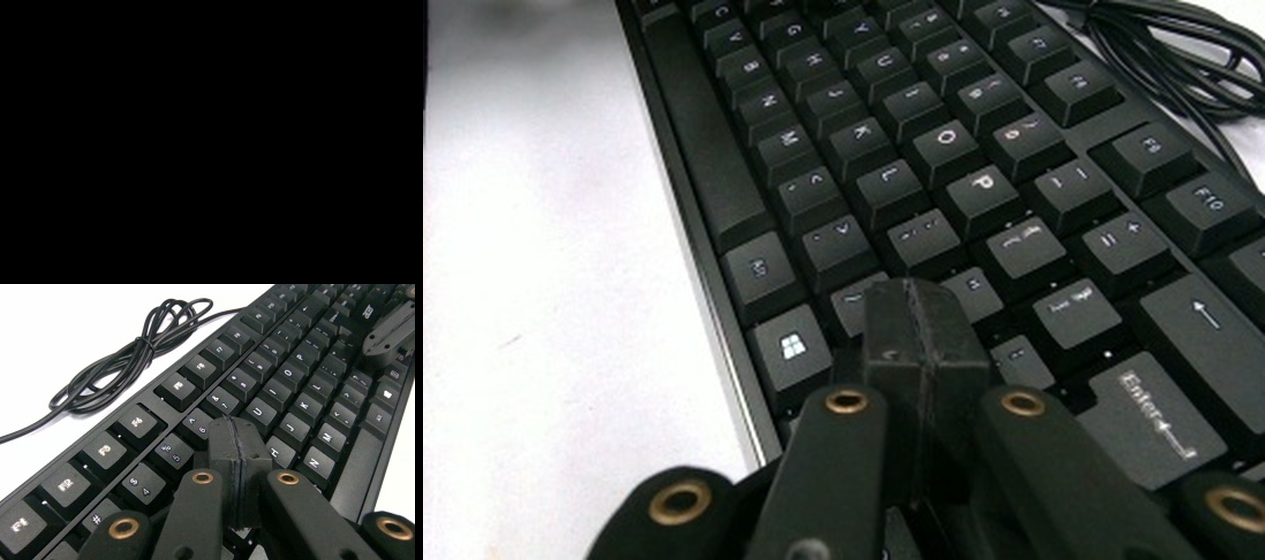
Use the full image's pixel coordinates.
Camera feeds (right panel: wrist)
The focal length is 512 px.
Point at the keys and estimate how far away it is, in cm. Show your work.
Location: (944, 153)
Edges: (917, 169), (973, 138)
Size in pixels = √((973 - 917)² + (169 - 138)²) = 64 px
Real size ≈ 1.7 cm
Depth = focal length × real size / size in pixels = 512 × 1.7 / 64 = 13.6 cm
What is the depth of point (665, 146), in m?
0.161
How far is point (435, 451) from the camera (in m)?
0.135
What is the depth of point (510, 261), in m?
0.165
